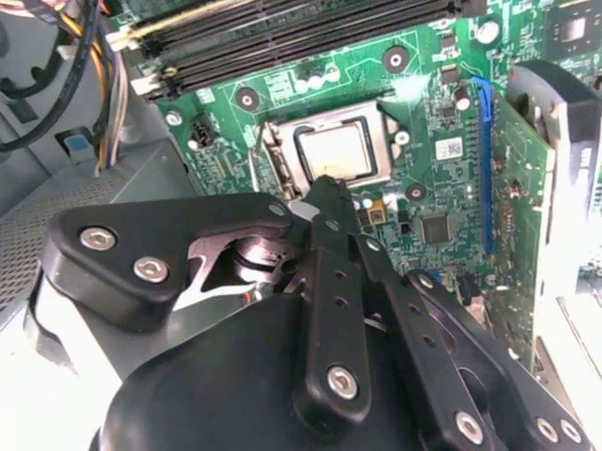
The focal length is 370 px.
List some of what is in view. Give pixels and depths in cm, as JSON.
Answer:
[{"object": "cpu", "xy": [336, 151], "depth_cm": 19.7}, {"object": "socket", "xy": [372, 115], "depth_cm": 18.5}]

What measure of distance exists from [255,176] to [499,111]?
0.129m

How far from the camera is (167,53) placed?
17.8 cm

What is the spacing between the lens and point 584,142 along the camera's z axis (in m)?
0.113

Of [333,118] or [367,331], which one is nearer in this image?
[367,331]

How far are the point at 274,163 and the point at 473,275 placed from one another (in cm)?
15.2

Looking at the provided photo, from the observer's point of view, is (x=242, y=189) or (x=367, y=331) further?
(x=242, y=189)

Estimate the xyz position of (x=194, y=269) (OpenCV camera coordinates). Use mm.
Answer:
(-27, 12, 95)

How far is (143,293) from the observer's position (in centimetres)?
6.8

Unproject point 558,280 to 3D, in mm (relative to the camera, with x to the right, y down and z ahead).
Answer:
(103, 23, 148)

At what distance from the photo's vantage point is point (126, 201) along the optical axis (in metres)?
0.182

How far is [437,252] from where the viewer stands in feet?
0.787

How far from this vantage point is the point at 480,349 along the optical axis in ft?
0.319

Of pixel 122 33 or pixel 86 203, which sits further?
pixel 86 203

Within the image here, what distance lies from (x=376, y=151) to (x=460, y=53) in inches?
2.32

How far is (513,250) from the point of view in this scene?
173 mm

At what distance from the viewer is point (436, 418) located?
0.212 feet

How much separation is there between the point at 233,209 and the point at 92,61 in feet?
0.511
